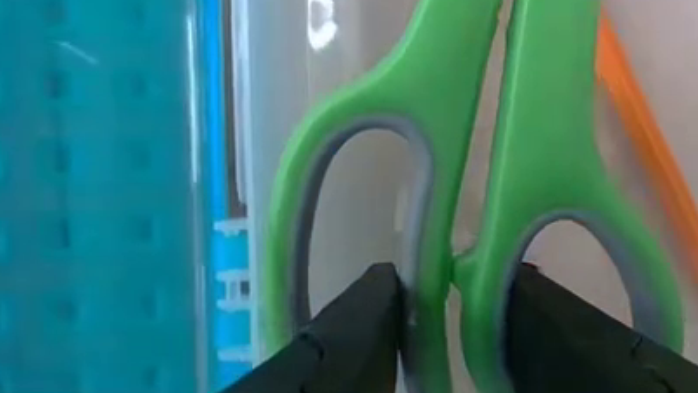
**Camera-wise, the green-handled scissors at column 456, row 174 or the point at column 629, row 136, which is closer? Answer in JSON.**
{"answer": "green-handled scissors at column 456, row 174"}

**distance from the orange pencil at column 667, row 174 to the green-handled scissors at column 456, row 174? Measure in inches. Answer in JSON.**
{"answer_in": 2.8}

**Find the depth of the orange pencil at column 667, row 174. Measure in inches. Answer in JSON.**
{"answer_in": 5.2}

